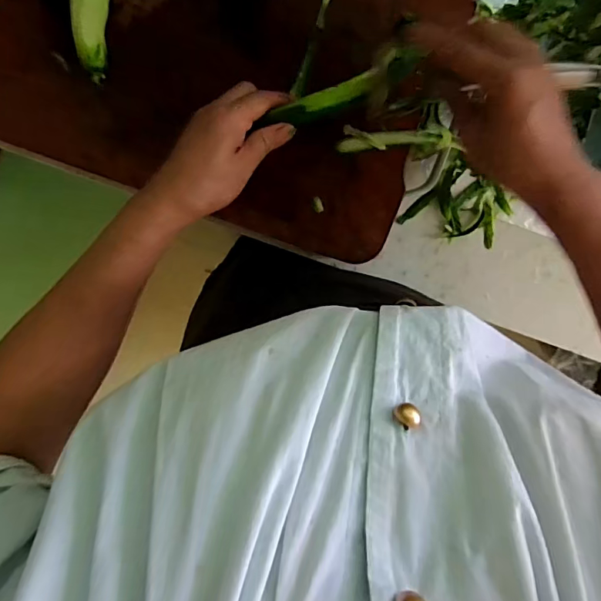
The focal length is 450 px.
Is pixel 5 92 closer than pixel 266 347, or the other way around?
pixel 266 347

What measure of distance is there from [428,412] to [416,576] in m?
0.059

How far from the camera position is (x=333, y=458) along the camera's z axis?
0.635 ft

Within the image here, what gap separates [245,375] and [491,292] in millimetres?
339

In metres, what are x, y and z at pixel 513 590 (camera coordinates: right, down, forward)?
(0.068, 0.090, 0.164)

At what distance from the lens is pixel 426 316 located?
9.46 inches

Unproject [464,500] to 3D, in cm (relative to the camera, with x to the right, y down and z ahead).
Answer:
(6.2, 7.2, 18.7)

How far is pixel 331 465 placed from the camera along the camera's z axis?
19.2cm

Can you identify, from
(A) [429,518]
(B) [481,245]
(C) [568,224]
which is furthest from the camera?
(B) [481,245]

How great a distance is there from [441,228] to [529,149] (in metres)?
0.183

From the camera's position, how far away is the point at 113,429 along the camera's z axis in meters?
0.207

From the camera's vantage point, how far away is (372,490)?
0.187 metres

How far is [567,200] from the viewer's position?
266mm

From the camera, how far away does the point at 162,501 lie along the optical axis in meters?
0.180

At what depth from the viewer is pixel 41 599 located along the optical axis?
164mm

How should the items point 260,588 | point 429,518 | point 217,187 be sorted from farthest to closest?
1. point 217,187
2. point 429,518
3. point 260,588

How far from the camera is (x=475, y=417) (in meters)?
0.207

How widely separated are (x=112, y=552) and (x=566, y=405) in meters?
0.191

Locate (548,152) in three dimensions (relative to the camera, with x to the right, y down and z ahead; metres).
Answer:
(0.150, -0.090, 0.261)

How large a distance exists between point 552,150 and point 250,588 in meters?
0.265

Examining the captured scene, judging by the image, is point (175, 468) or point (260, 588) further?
point (175, 468)

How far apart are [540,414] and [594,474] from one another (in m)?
0.027

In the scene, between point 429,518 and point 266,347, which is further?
point 266,347
